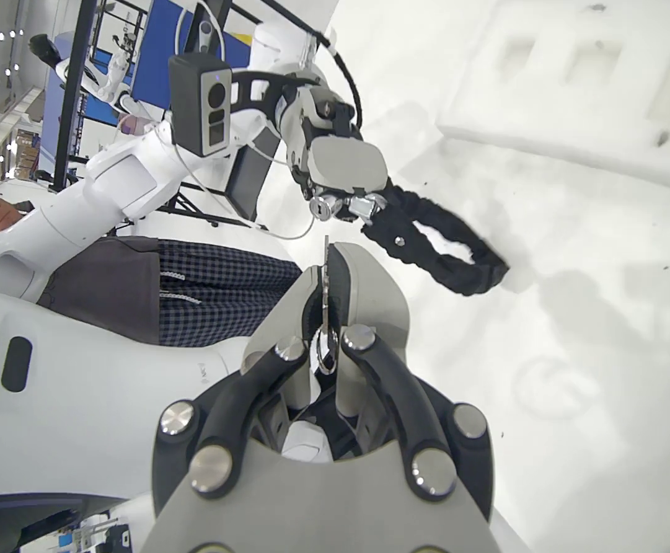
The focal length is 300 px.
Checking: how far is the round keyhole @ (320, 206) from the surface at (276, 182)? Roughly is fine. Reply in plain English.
About 64 centimeters.
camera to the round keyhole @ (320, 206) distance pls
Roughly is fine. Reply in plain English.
Estimated at 21 centimeters.
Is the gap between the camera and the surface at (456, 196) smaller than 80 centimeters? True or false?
True
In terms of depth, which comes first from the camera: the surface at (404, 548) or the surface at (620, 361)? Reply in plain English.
The surface at (404, 548) is the nearer one.
